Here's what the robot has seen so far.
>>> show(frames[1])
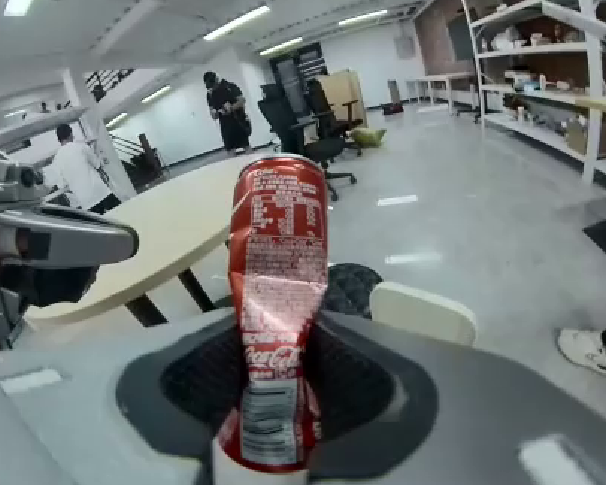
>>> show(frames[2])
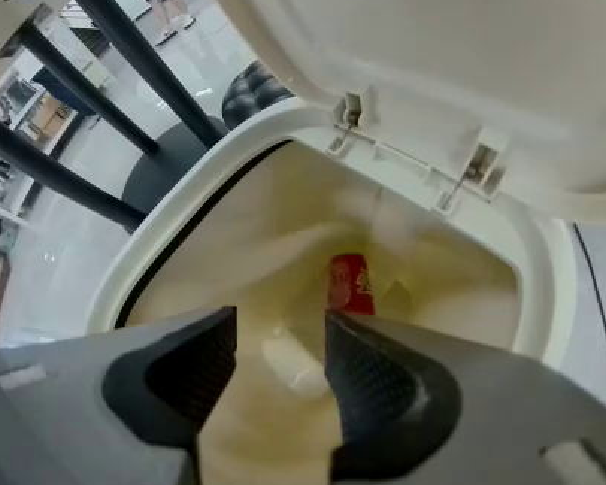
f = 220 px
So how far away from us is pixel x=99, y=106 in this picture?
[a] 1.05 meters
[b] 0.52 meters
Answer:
[b] 0.52 meters
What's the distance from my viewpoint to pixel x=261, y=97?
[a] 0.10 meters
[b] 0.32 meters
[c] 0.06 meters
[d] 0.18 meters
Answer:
[b] 0.32 meters
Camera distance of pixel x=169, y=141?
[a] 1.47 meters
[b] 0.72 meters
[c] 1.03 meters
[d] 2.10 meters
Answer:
[b] 0.72 meters
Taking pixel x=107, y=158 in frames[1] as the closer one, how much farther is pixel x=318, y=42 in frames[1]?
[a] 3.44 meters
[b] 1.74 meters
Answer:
[b] 1.74 meters
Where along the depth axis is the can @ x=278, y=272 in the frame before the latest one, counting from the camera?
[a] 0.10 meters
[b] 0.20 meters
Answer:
[a] 0.10 meters
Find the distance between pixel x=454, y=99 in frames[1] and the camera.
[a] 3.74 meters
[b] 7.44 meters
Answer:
[a] 3.74 meters
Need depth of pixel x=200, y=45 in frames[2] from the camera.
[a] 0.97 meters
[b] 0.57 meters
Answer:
[a] 0.97 meters
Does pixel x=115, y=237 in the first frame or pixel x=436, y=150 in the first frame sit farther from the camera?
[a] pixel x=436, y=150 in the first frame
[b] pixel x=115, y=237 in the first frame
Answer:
[a] pixel x=436, y=150 in the first frame
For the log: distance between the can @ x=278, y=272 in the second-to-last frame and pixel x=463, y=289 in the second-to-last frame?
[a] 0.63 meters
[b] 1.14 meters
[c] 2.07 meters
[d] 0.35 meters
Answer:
[b] 1.14 meters
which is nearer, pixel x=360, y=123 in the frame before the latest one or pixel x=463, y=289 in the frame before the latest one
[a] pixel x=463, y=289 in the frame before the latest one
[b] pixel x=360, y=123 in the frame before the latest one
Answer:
[a] pixel x=463, y=289 in the frame before the latest one
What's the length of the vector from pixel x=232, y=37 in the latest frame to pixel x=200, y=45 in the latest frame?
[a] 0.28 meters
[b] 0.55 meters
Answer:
[a] 0.28 meters
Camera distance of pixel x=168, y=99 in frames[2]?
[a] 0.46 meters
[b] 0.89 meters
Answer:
[a] 0.46 meters
